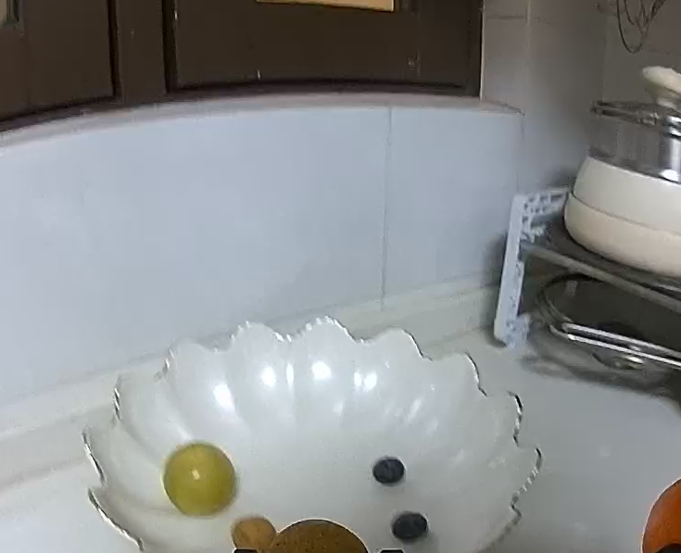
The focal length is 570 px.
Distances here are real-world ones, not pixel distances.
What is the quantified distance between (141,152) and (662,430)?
49.7 cm

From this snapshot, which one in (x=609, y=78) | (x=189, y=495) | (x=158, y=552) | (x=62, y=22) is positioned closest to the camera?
(x=158, y=552)

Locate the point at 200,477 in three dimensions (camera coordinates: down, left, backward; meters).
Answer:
(0.121, 0.086, -0.327)

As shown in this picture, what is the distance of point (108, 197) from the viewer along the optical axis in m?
0.38

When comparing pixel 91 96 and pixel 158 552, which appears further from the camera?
pixel 91 96

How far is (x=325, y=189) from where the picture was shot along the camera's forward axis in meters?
0.48

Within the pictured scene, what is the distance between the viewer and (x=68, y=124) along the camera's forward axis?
379 millimetres

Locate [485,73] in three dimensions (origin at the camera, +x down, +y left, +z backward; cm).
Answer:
(-24.0, -16.3, -61.8)

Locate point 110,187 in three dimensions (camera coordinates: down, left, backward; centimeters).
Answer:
(-6.9, 15.8, -37.7)

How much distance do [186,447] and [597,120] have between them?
447mm

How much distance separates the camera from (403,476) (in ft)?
1.24

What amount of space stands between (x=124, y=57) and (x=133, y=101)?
3.8 centimetres

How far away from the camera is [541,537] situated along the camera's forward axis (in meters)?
0.34

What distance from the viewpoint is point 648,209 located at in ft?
1.45

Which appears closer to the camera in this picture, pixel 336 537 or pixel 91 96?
pixel 336 537

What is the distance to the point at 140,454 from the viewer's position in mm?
352

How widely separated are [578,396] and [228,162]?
377 millimetres

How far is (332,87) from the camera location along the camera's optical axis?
527mm

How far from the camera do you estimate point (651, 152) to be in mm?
440

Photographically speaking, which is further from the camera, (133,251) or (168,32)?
(168,32)

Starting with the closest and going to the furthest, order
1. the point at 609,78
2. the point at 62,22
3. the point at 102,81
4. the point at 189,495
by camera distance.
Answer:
1. the point at 189,495
2. the point at 62,22
3. the point at 102,81
4. the point at 609,78

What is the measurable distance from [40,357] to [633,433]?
0.50 meters

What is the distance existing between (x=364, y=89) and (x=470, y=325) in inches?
10.83
